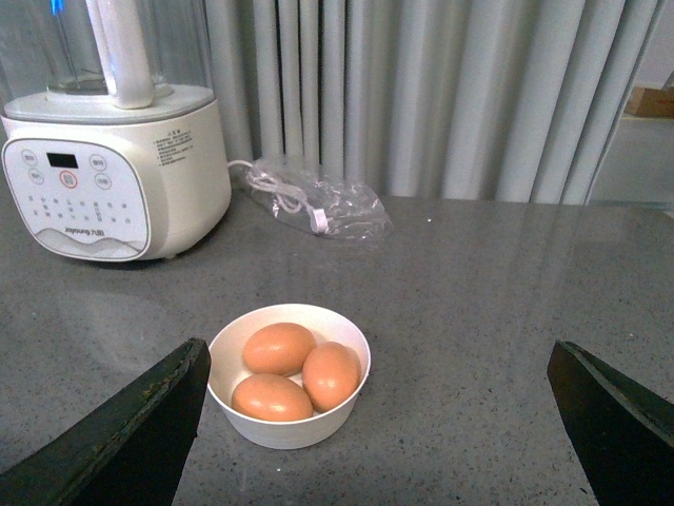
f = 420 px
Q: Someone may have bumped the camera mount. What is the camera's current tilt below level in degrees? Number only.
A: 30
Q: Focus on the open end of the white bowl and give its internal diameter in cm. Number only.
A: 10.9
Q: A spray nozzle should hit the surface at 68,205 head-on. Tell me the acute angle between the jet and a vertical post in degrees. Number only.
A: 90
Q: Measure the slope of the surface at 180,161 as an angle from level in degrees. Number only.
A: 87
